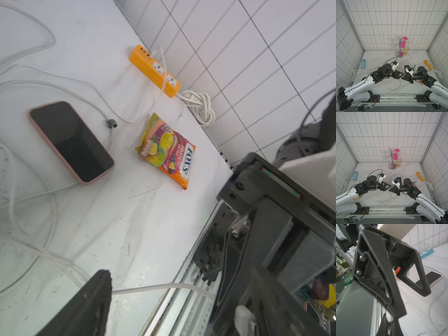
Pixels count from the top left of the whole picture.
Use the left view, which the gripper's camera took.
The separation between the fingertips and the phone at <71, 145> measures thirty centimetres.
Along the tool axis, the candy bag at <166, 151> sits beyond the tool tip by thirty-four centimetres.
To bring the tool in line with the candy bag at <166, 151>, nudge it left.
